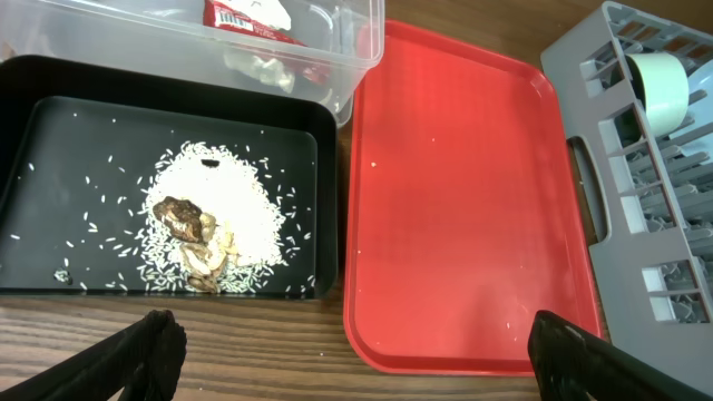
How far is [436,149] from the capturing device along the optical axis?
1.394 feet

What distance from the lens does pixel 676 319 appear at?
1.213 ft

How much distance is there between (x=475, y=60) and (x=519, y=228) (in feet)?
0.792

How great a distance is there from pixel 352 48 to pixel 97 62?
9.97 inches

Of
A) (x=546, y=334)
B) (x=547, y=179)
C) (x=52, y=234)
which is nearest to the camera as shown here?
(x=546, y=334)

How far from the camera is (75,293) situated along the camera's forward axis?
267 millimetres

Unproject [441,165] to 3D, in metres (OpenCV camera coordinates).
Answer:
(0.098, -0.042, 0.420)

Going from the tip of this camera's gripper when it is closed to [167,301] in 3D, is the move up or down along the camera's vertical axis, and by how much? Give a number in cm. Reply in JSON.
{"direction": "down", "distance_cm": 4.6}

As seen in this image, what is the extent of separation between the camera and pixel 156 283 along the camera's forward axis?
0.288 m

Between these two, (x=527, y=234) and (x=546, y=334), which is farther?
(x=527, y=234)

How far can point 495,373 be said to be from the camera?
0.343m

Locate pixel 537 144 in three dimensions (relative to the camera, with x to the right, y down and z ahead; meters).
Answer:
(0.242, -0.078, 0.484)

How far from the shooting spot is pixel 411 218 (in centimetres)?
38.3

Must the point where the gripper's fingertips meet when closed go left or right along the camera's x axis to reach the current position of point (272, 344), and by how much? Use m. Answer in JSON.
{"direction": "left", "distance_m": 0.070}

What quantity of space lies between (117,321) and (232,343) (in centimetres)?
8.7

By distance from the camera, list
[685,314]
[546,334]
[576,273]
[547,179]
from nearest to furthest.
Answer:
[546,334], [685,314], [576,273], [547,179]

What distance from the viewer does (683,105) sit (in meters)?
0.417

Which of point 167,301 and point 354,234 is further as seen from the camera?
point 354,234

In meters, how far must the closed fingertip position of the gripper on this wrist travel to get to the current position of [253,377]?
0.237

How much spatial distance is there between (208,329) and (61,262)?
121 millimetres

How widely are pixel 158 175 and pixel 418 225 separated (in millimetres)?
252

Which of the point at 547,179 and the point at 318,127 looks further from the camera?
the point at 547,179

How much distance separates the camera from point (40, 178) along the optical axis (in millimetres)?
286

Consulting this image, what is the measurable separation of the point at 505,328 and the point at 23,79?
19.21 inches

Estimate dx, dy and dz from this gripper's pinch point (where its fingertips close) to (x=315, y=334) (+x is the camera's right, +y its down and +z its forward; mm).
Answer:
(-35, 82, 219)

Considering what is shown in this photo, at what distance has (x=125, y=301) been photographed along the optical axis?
0.279 metres

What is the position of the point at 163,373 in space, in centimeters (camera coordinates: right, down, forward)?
(-4.7, 4.2, 8.7)
